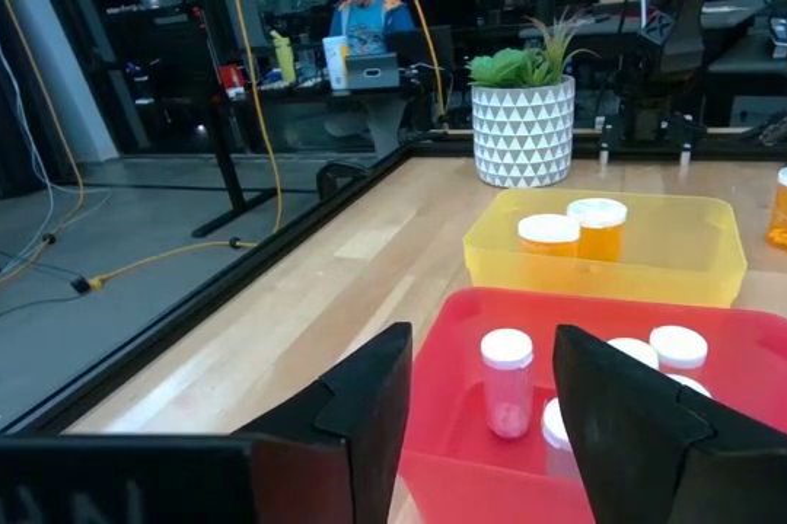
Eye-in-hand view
**Determine which is closer to the fingertips between the yellow bin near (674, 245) and the white cap near (504, 342). Format: JSON**
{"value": "white cap"}

